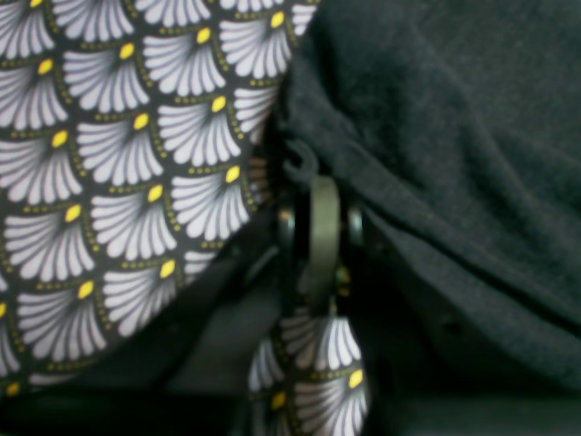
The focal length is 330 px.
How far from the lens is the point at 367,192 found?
111mm

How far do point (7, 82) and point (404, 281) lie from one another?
0.151 metres

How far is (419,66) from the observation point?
0.369 feet

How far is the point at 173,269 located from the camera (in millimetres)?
117

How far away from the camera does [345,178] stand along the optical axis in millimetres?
111

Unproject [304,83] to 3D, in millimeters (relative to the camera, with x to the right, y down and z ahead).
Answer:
(5, -48, 119)

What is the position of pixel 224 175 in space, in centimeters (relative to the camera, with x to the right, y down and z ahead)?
(-2.3, -1.5, 12.1)

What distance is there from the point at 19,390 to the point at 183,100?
11.4 cm

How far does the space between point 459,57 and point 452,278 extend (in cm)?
8.6

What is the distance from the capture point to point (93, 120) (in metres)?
0.123

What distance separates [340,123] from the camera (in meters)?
0.115

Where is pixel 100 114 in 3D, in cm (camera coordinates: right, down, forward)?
(-6.8, -3.7, 12.3)

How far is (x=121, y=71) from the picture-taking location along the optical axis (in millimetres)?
124

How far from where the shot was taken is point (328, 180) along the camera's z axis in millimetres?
100

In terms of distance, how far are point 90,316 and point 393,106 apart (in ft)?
0.417

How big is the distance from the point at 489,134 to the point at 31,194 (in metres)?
0.163

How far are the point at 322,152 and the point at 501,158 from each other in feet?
0.206

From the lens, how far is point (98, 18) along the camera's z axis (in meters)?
0.126
